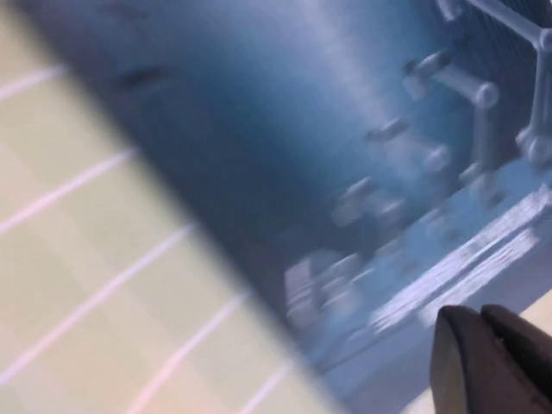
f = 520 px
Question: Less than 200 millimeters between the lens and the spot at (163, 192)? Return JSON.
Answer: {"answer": false}

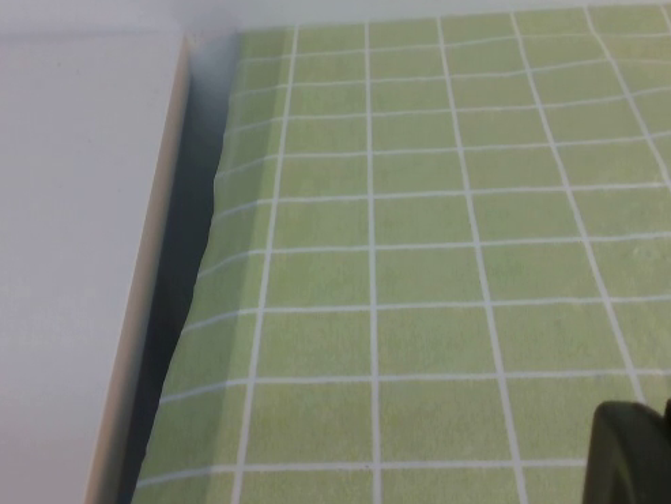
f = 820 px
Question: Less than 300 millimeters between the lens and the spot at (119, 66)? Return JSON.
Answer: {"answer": false}

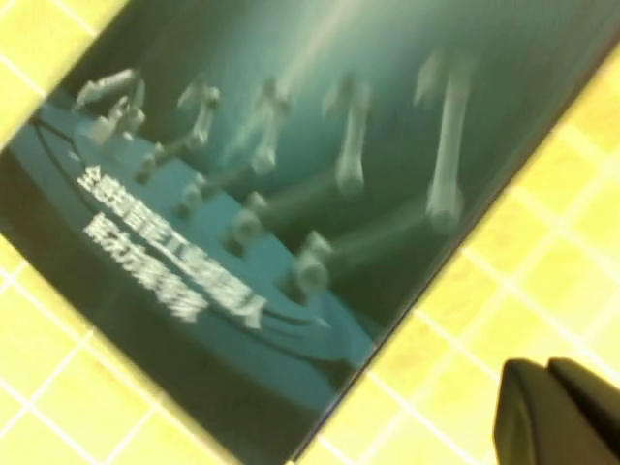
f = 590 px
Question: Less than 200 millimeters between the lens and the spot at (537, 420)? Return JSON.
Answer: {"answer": true}

